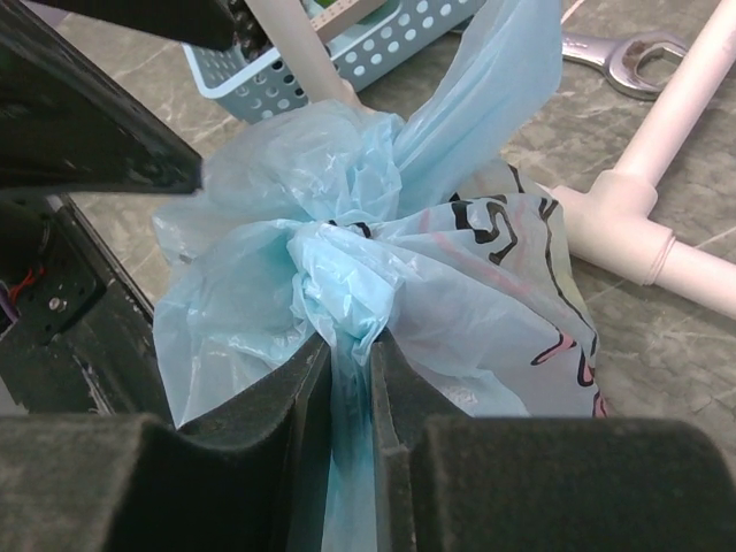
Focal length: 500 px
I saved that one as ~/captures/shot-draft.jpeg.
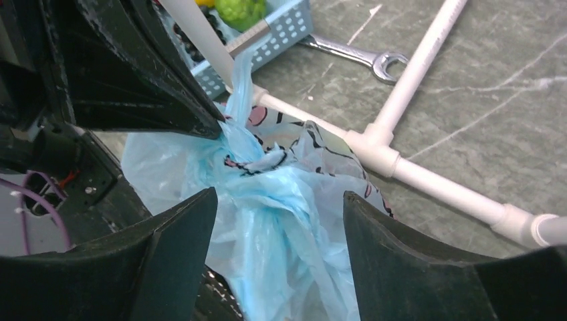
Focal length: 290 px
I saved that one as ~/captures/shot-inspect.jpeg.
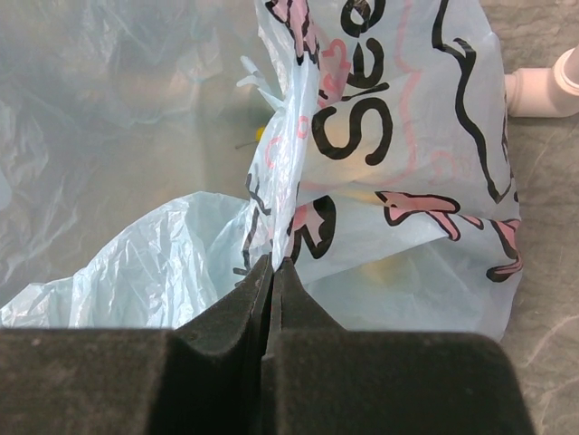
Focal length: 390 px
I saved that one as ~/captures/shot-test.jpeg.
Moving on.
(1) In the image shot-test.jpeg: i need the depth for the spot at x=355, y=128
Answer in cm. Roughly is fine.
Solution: It's roughly 15 centimeters from the lens.
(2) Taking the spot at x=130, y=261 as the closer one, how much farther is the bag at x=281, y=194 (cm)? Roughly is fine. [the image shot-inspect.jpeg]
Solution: By about 9 centimeters.
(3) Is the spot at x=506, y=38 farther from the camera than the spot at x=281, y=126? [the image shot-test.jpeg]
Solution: yep
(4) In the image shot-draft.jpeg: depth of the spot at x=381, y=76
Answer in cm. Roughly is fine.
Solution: It's about 38 centimeters away.
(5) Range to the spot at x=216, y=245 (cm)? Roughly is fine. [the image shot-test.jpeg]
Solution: 15 centimeters.
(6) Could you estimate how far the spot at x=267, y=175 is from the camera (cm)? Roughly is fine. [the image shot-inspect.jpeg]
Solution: Approximately 16 centimeters.
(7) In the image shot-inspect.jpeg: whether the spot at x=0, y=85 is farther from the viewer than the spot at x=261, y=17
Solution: nope
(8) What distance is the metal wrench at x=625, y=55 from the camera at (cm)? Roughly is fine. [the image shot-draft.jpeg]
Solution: Approximately 32 centimeters.
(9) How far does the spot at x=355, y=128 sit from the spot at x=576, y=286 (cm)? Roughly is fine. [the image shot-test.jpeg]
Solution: Roughly 22 centimeters.
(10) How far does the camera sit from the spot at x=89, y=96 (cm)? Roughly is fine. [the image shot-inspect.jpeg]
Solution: The depth is 15 centimeters.
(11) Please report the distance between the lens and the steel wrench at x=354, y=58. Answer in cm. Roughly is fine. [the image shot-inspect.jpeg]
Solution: The camera is 41 centimeters from the steel wrench at x=354, y=58.
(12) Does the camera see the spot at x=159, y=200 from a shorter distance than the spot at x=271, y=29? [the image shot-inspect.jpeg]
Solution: yep
